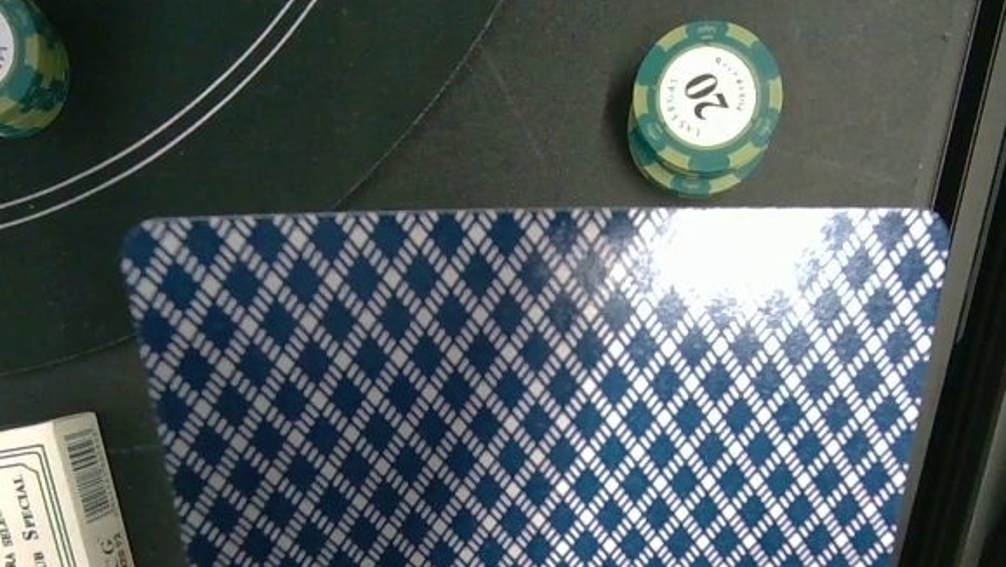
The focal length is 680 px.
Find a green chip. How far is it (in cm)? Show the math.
Location: (708, 93)
Opposite edges: (708, 21), (708, 174)
Apparent size = 174 - 21 = 153 px
Physical size ≈ 4.0 cm
Depth = focal length · physical size / apparent size = 680 · 4.0 / 153 = 17.8 cm
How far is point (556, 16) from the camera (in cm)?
19.8
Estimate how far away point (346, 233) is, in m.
0.057
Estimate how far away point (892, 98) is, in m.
0.195
